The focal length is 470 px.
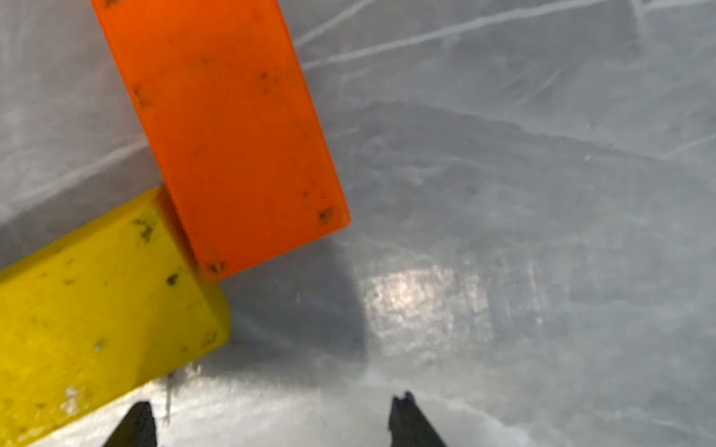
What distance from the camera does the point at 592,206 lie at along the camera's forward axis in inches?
4.59

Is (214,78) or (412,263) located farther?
(412,263)

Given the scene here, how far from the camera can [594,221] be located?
118mm

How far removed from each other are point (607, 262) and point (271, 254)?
0.261 feet

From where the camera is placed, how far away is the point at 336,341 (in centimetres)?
11.3

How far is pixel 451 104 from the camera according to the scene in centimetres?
10.2

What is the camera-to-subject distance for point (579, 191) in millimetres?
115

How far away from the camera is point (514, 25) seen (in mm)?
100

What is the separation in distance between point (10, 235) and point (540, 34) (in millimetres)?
118

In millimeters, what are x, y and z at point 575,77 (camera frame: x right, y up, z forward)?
(45, 29, 107)

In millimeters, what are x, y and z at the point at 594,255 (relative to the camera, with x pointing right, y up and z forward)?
(52, -6, 121)

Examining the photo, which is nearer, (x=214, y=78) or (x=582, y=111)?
(x=214, y=78)

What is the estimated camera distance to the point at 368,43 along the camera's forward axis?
94 mm

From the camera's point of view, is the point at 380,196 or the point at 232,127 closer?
the point at 232,127

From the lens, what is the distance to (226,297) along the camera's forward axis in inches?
4.09

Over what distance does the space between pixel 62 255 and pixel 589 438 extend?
0.426ft

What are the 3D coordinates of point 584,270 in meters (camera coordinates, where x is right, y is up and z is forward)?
(0.050, -0.009, 0.121)

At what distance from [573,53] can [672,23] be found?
0.02 metres

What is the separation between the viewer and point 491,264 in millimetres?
115

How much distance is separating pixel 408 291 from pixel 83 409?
7.2cm
